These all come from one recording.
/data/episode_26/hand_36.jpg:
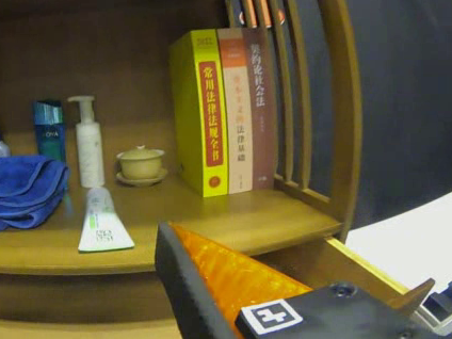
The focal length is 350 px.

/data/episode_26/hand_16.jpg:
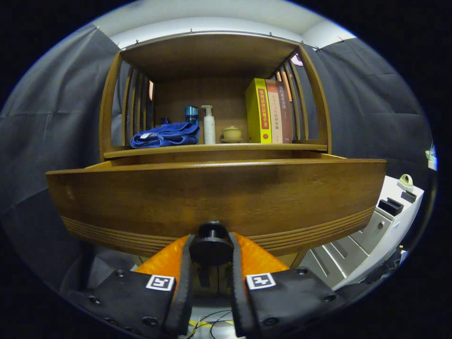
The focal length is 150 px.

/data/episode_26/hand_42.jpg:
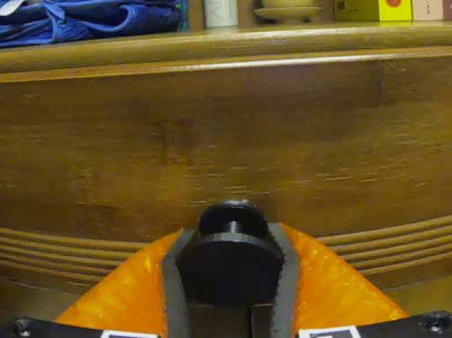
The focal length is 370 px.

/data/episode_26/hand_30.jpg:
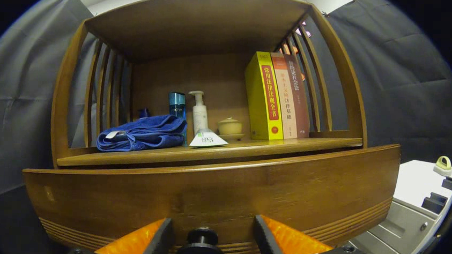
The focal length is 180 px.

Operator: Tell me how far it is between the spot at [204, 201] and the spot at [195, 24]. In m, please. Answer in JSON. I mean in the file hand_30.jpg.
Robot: {"result_m": 0.493}
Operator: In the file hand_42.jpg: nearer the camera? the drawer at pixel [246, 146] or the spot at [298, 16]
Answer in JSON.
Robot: {"result": "drawer at pixel [246, 146]"}
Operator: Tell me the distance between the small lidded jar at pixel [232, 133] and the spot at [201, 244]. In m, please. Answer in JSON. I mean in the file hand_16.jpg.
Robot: {"result_m": 0.544}
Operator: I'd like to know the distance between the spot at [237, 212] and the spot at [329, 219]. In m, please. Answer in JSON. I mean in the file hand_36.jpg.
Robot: {"result_m": 0.125}
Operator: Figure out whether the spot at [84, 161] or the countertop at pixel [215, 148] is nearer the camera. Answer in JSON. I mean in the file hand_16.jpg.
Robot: {"result": "countertop at pixel [215, 148]"}
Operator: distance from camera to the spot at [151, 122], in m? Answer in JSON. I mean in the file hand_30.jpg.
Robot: {"result_m": 0.368}
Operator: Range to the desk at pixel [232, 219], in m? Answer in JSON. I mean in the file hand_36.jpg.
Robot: {"result_m": 0.449}
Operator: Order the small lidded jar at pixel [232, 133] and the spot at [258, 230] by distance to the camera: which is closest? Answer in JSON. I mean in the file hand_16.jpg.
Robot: {"result": "spot at [258, 230]"}
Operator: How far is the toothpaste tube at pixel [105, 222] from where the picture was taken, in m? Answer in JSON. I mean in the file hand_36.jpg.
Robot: {"result_m": 0.392}
